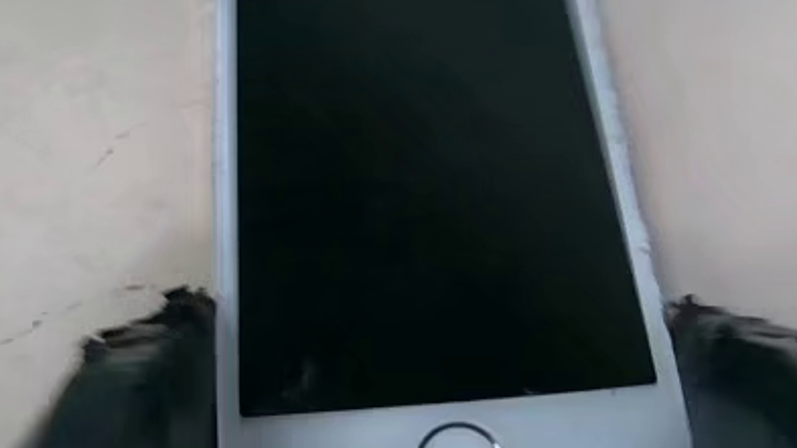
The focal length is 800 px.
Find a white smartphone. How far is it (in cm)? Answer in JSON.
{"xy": [447, 363], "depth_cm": 9.2}
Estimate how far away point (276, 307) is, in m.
0.10
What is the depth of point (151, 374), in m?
0.08
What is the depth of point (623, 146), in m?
0.10
